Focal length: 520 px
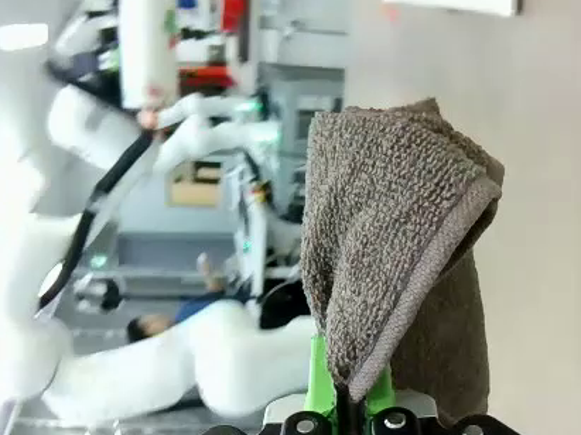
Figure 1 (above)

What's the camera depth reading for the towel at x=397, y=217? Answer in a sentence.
From the viewpoint of this photo, the towel at x=397, y=217 is 0.12 meters away.
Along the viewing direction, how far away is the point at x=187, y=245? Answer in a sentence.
The point at x=187, y=245 lies at roughly 5.23 meters from the camera.
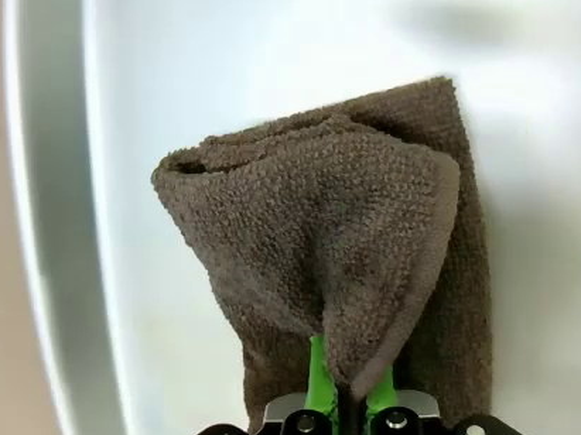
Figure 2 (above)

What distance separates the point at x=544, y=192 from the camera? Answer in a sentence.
The distance from the camera to the point at x=544, y=192 comes out to 0.14 meters.
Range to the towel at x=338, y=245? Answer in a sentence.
The towel at x=338, y=245 is at a depth of 0.12 meters.
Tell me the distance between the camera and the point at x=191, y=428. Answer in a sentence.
The point at x=191, y=428 is at a depth of 0.19 meters.
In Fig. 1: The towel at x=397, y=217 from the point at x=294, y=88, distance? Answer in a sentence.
The distance of the towel at x=397, y=217 from the point at x=294, y=88 is about 2.13 meters.
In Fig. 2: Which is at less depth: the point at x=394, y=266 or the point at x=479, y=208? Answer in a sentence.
In the comparison between the point at x=394, y=266 and the point at x=479, y=208, the closer to the camera is the point at x=394, y=266.
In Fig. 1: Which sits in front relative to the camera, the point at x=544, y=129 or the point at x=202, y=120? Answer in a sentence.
For the point at x=544, y=129 versus the point at x=202, y=120, closer to the camera is the point at x=544, y=129.
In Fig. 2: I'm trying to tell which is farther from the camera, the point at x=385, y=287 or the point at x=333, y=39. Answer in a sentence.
Comparing the point at x=385, y=287 with the point at x=333, y=39, the object at greater depth is the point at x=333, y=39.
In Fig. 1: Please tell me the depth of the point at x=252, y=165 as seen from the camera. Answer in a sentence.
The estimated depth of the point at x=252, y=165 from the camera is 2.52 meters.
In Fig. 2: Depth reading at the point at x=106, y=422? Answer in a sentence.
The point at x=106, y=422 sits 0.20 meters from the camera.
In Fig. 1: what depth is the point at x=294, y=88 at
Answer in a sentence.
The range from the camera to the point at x=294, y=88 is 2.17 meters.
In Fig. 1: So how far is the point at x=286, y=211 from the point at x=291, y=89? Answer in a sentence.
The estimated distance from the point at x=291, y=89 to the point at x=286, y=211 is 0.53 meters.
